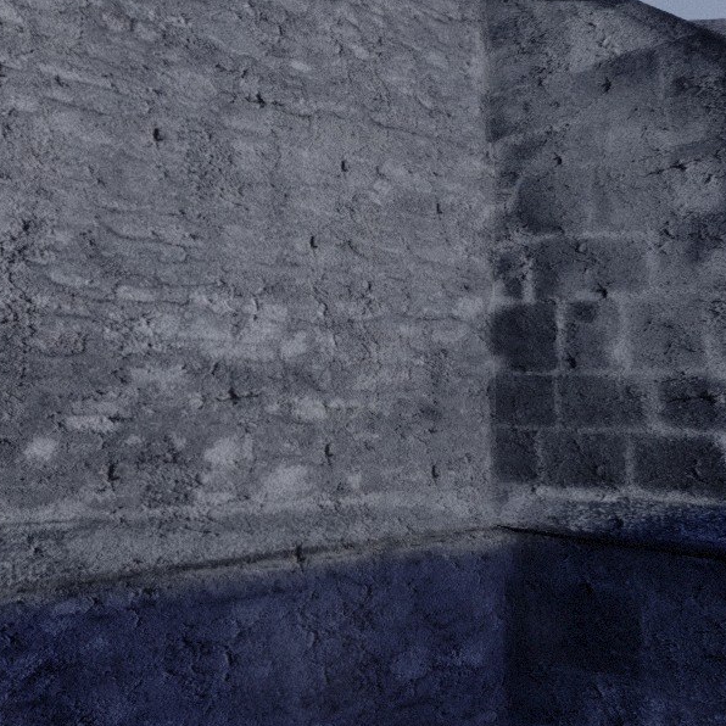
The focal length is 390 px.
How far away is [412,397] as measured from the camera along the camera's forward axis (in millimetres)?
2269

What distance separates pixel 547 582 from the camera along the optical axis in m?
2.17

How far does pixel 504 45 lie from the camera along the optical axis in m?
2.75

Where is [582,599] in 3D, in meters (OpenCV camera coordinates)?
(1.15, 1.24, 2.10)

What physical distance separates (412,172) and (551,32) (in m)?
1.41

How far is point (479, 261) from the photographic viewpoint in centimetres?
256

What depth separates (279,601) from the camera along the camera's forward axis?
5.64ft

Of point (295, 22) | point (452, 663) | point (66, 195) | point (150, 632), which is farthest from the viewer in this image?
point (295, 22)

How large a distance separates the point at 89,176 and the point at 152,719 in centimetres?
231

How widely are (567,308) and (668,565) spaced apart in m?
1.42

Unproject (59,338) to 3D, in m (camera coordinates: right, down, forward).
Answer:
(-1.32, -0.11, 1.65)

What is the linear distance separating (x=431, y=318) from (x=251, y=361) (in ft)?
3.61

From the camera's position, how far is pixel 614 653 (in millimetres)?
2025

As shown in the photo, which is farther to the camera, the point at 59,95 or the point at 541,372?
the point at 541,372

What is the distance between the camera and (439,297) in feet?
7.92

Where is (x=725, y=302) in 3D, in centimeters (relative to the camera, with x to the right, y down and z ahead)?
(192, -32, 212)

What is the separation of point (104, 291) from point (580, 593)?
2.81 m

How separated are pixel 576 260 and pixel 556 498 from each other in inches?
56.2

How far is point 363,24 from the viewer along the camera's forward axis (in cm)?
242

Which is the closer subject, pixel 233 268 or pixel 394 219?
pixel 233 268

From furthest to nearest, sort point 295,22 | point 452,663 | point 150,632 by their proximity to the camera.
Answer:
point 295,22 > point 452,663 > point 150,632

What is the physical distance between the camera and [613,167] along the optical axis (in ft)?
7.89
